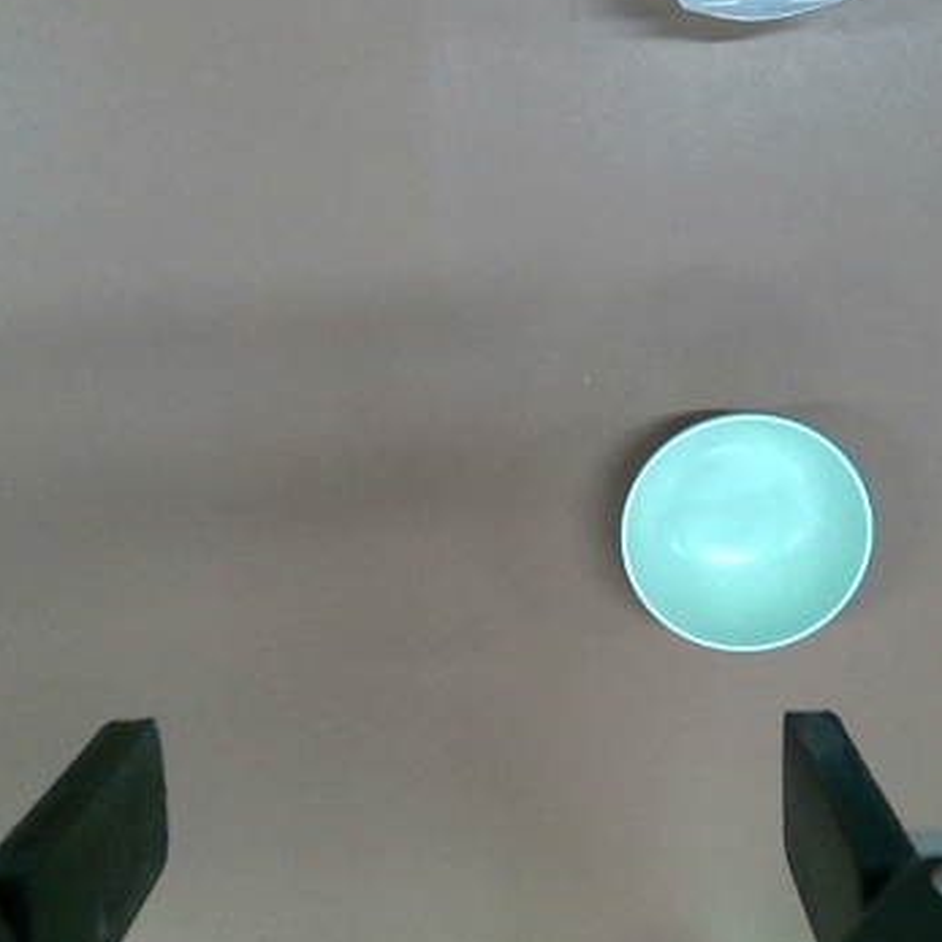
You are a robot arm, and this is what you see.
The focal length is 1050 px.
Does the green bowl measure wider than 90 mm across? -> yes
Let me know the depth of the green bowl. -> 608 mm
